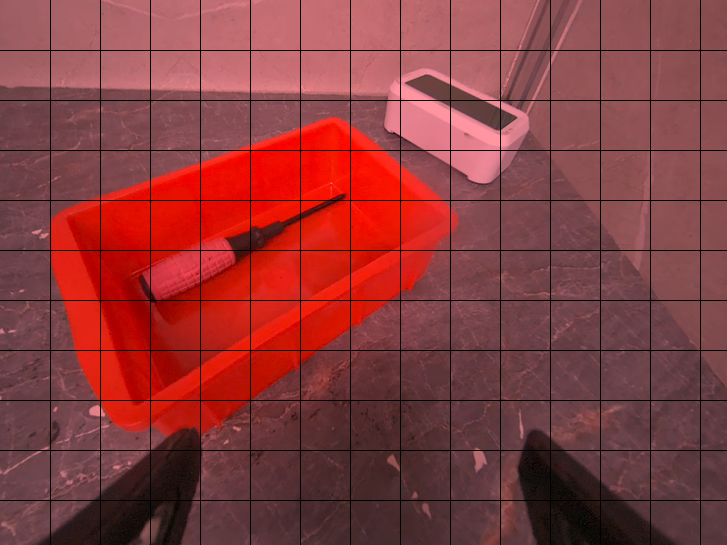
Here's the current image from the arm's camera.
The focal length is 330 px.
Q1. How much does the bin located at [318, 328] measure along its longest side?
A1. approx. 8.0 in

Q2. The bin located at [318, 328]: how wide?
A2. approx. 5.6 in

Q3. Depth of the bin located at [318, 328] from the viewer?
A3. approx. 7.4 in

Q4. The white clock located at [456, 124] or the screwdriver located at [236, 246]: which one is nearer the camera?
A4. the screwdriver

